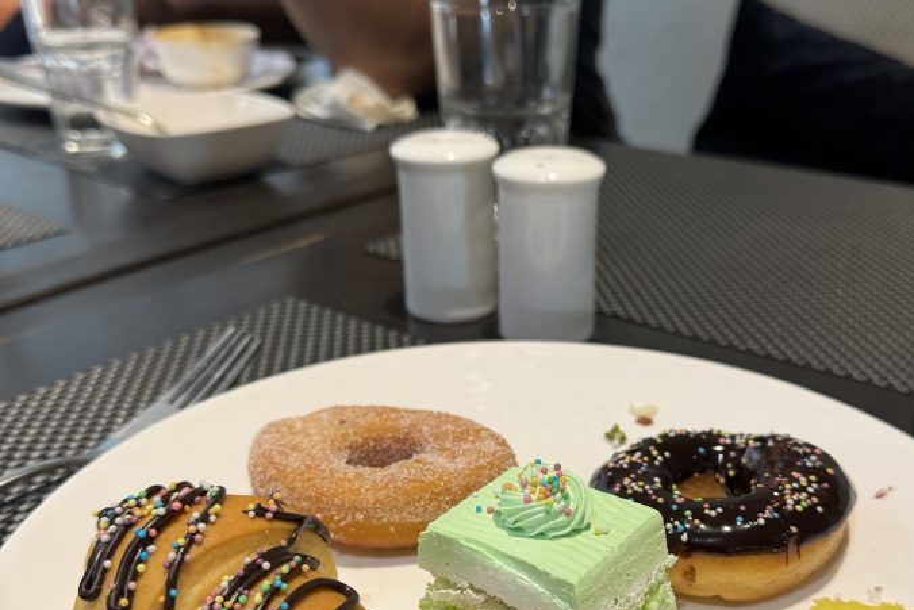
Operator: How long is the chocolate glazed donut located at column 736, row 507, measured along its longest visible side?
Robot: 2.9 in
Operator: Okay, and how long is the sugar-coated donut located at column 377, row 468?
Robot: 3.2 in
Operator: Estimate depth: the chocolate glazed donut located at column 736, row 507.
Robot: 17.1 in
